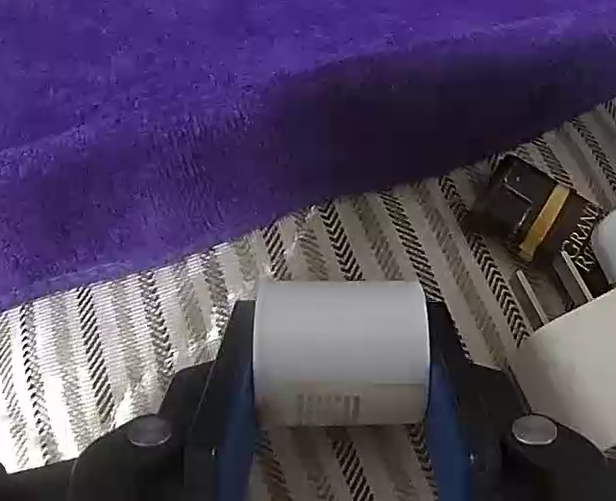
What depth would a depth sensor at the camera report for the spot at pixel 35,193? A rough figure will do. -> roughly 4in
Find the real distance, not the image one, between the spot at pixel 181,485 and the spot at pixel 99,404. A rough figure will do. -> roughly 2in
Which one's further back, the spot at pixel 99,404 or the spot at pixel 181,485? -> the spot at pixel 99,404
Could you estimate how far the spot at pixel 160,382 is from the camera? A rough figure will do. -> roughly 5in
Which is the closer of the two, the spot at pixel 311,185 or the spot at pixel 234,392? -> the spot at pixel 234,392
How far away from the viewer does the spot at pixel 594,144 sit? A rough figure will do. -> roughly 6in
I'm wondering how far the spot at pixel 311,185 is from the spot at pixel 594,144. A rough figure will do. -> roughly 3in
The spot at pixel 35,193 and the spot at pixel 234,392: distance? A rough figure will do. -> roughly 2in
